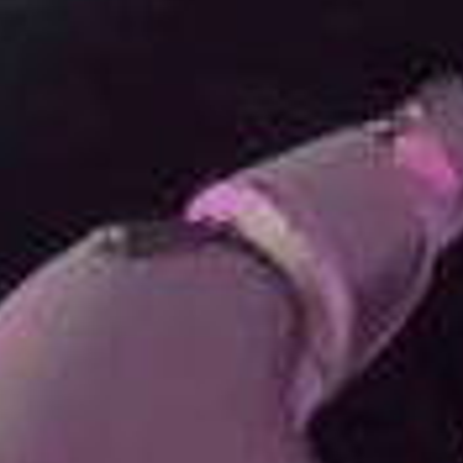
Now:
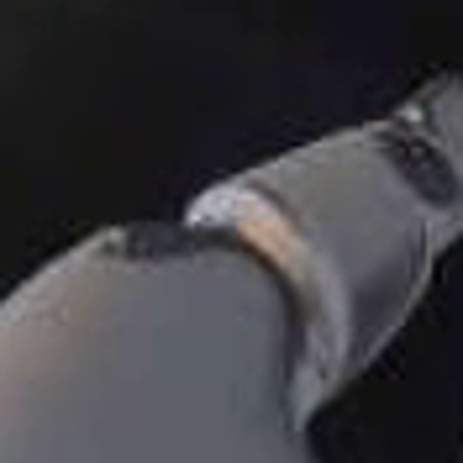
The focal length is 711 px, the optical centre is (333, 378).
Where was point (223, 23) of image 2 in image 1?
[219, 47]
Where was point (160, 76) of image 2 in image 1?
[155, 97]
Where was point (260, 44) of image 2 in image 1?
[256, 70]
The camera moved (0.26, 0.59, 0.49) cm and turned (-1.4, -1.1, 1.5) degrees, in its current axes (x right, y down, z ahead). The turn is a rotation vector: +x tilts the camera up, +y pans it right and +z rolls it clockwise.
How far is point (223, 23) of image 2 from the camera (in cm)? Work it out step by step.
Match in image 1: (219, 47)
Lens distortion: too large to triangulate
Estimated depth: about 90.6 cm
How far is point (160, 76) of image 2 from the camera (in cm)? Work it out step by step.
Match in image 1: (155, 97)
Lens distortion: too large to triangulate
Estimated depth: about 93.5 cm
